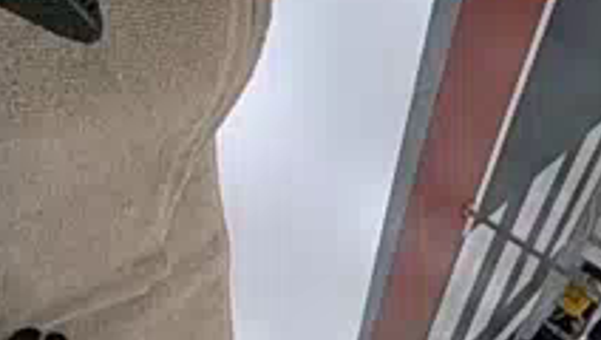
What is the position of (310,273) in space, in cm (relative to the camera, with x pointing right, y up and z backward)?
(1.1, -9.9, -58.4)

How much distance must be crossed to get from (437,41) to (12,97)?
2.221 m

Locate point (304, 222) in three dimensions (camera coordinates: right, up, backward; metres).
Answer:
(0.005, -0.046, -0.527)

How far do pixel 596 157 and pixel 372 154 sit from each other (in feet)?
18.579

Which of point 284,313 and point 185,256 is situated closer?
point 185,256

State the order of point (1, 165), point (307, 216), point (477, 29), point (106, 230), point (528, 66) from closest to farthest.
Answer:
point (1, 165) < point (106, 230) < point (307, 216) < point (477, 29) < point (528, 66)

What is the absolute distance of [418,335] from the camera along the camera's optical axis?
4.280 meters

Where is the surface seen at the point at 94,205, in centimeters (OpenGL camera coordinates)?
(-10.6, -1.9, -32.6)

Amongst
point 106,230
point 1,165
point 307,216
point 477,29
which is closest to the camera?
point 1,165

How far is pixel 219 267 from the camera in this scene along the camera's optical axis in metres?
0.450

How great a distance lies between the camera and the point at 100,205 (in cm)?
32.8

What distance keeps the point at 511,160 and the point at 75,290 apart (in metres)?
3.712

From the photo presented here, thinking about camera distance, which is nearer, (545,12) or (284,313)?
(284,313)

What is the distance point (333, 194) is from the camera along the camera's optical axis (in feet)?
1.765

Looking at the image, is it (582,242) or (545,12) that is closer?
(545,12)

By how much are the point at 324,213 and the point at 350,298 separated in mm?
181

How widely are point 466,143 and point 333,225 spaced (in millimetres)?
2693

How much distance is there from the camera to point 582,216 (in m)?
6.499

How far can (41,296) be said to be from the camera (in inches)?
13.16

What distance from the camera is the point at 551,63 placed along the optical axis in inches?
133.89

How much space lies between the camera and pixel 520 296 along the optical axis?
6307mm

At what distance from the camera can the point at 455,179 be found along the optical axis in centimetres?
325.7

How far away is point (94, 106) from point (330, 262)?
0.354 metres
